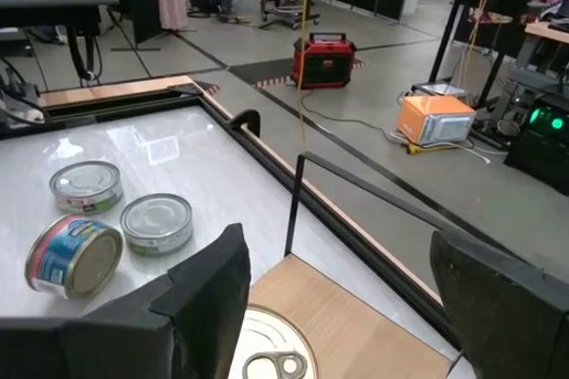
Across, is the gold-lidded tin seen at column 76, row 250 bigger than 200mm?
no
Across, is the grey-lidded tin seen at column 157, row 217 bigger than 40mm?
yes
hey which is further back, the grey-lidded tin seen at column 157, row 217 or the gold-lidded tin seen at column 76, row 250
the grey-lidded tin
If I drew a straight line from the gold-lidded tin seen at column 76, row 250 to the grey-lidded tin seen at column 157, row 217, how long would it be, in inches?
about 4.9in
